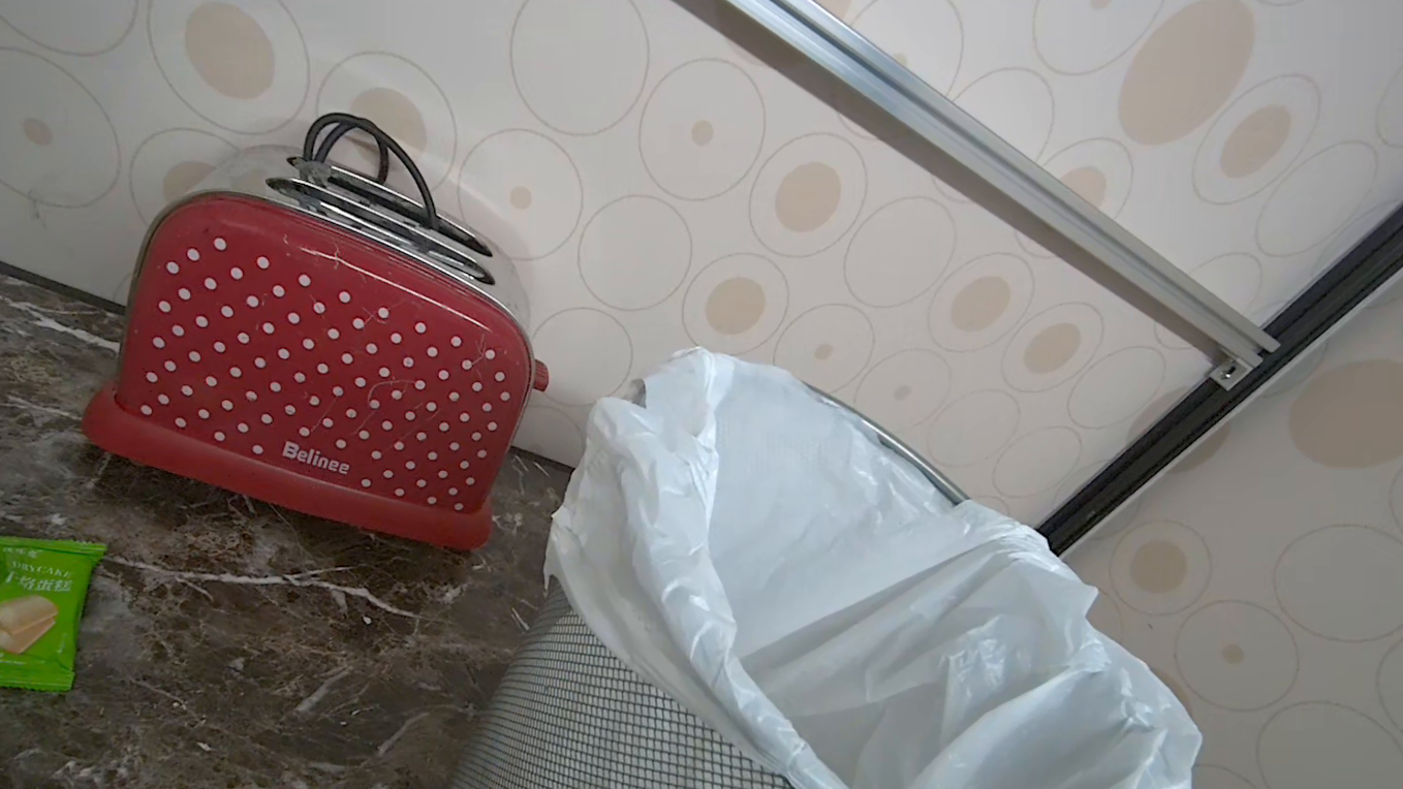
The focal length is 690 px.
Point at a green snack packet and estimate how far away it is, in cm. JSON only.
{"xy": [19, 645], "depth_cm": 35.3}
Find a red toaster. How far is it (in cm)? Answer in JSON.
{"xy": [329, 370], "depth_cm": 44.9}
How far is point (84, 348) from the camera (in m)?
0.517
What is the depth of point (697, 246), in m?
0.630
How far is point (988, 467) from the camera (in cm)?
83.6
